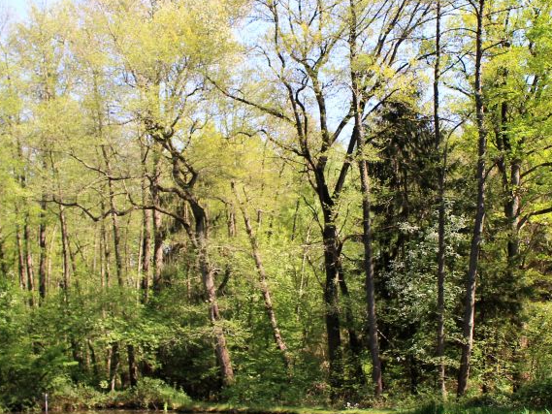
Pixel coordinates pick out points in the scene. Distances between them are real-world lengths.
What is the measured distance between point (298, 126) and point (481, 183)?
20.4ft

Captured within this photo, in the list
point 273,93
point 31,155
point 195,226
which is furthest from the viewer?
point 31,155

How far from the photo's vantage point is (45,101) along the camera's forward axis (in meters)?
25.7

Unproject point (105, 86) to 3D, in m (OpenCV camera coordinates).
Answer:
(-5.17, -3.66, 23.14)

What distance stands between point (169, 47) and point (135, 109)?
203cm

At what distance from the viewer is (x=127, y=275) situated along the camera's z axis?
2828cm

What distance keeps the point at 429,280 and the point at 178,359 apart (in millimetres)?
9596

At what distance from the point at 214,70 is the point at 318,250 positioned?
6.25 m

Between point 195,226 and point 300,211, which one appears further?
point 300,211

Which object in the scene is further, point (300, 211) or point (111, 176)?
point (300, 211)

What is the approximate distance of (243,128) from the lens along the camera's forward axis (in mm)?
23126

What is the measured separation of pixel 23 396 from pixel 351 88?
46.2 feet

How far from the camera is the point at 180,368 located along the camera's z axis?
25.6 metres

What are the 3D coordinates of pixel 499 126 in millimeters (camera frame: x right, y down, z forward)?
(5579, -2013, 18700)

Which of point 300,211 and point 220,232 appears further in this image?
point 300,211

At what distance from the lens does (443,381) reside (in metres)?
18.2

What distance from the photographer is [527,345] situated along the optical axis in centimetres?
1961

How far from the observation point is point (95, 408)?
24.4 m

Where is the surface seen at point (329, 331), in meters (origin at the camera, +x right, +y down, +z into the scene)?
(1.60, 3.70, 22.59)

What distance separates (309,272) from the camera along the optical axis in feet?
98.0

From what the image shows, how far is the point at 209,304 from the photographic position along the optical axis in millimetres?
23485

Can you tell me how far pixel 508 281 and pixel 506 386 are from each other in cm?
286

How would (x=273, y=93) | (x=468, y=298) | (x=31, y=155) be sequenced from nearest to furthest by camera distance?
(x=468, y=298)
(x=273, y=93)
(x=31, y=155)
